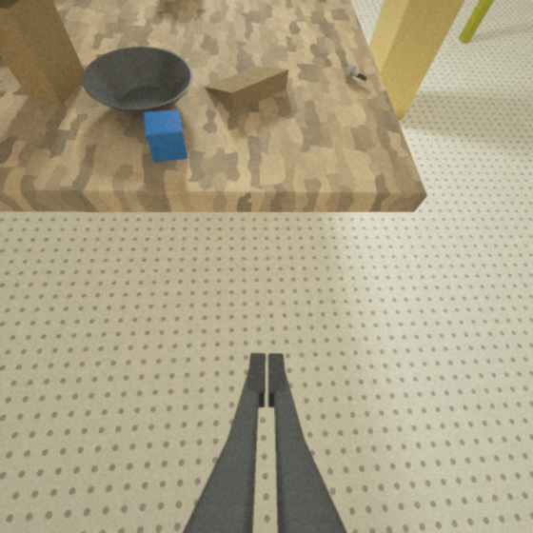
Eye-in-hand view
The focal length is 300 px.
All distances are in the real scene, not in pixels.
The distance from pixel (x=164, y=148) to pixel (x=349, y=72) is 25cm.
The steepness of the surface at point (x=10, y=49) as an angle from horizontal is 90°.
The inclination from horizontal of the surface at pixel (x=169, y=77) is 46°.
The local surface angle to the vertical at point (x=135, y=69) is 44°.
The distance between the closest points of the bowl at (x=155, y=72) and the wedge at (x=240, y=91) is 3cm.
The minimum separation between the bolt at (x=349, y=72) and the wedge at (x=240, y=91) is 8cm.
